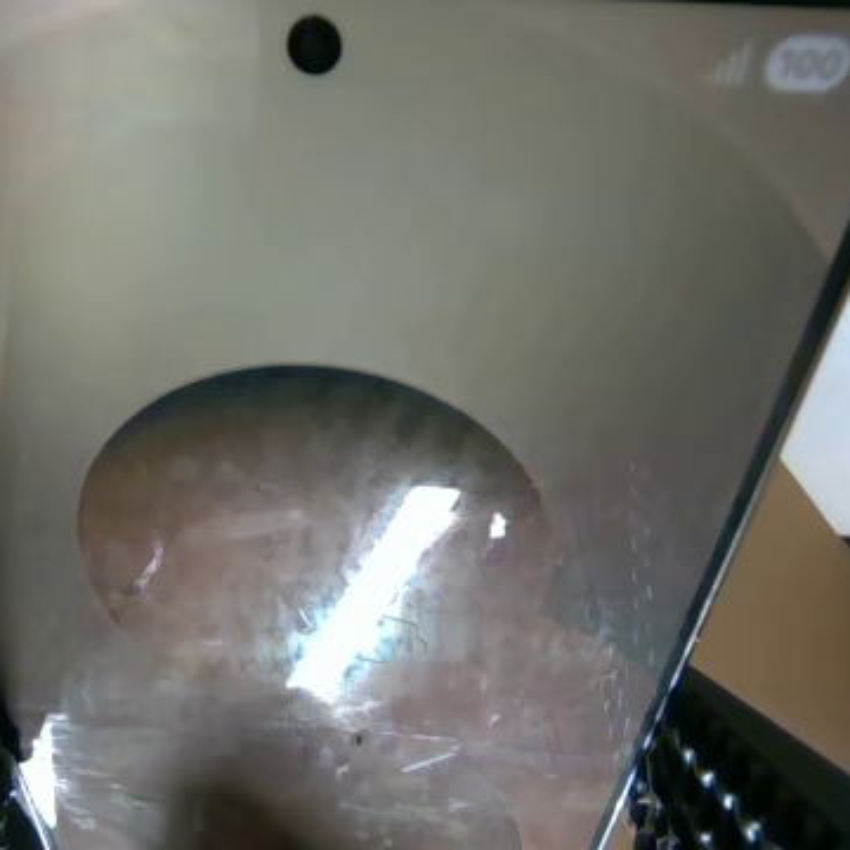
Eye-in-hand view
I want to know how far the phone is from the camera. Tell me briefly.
Roughly 6.9 cm from the viewpoint.
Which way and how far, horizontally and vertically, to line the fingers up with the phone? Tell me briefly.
Jog 0.1 cm right and 5.3 cm up.
